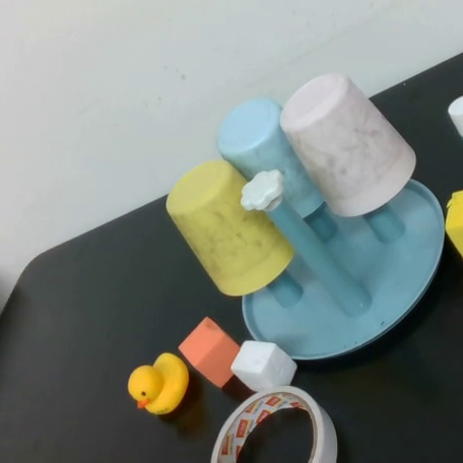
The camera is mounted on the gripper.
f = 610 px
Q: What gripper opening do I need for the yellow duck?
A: 4.2 centimeters
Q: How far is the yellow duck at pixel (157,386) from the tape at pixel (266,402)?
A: 10.6 centimeters
